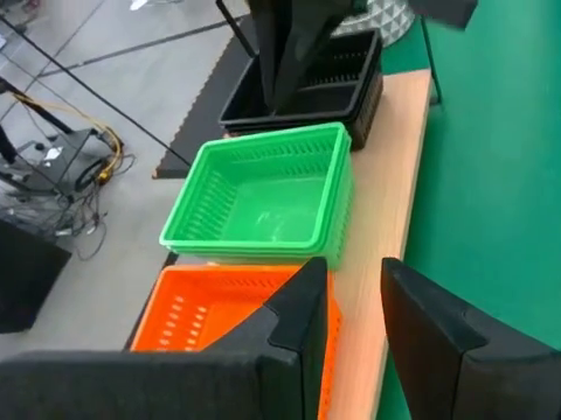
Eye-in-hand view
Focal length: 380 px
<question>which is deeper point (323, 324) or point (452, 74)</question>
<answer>Point (452, 74)</answer>
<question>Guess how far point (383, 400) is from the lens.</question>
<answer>282 millimeters</answer>
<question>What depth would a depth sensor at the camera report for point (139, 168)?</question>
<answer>2355 millimeters</answer>
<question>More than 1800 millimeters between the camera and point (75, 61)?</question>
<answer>Yes</answer>
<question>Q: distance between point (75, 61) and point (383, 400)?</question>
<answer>4655 millimeters</answer>
